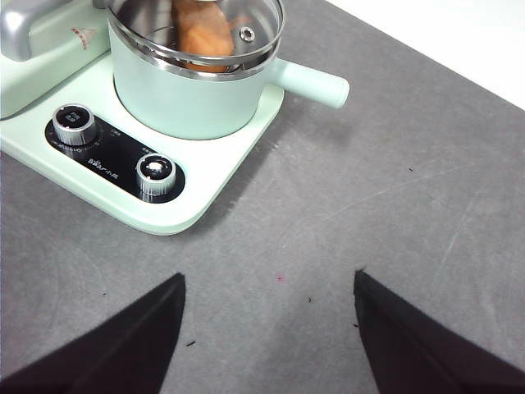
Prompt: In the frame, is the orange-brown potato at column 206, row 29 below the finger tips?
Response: No.

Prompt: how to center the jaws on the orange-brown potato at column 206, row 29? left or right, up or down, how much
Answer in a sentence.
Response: To face the orange-brown potato at column 206, row 29 head-on, the hand should translate 0.058 metres to the left and 0.091 metres up.

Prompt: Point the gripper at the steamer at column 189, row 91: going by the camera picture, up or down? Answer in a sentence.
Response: Pointing the TCP at the steamer at column 189, row 91 means moving it in the image up.

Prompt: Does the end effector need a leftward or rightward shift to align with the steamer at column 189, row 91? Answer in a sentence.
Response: The side of the gripper that the steamer at column 189, row 91 is on is the left.

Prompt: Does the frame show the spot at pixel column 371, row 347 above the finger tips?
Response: No.

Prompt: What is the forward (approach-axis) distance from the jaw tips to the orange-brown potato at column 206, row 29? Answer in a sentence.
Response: The gripper's remaining advance to be level with the orange-brown potato at column 206, row 29 is 0.267 metres.

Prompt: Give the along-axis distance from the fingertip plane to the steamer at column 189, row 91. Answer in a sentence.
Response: Moving straight along its axis, the tool tip reaches the level of the steamer at column 189, row 91 after 0.224 metres.

